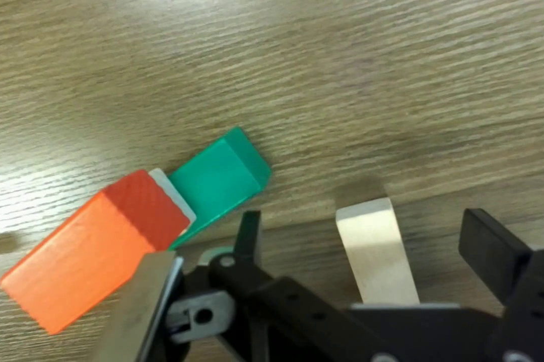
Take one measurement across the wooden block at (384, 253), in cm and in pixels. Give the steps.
Real size ≈ 2.9 cm
Opposite edges: (350, 264), (404, 248)
Size in the image = √((404 − 350)² + (264 − 248)²) = 56 px
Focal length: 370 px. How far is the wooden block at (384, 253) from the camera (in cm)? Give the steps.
Depth = focal length × real size ÷ size in the image = 370 × 2.9 ÷ 56 = 19.2 cm
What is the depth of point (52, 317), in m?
0.138
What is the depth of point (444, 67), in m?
0.170
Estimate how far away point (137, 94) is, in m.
0.184
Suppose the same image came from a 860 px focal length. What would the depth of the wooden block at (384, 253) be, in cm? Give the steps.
Depth = focal length × real size ÷ size in the image = 860 × 2.9 ÷ 56 = 44.5 cm
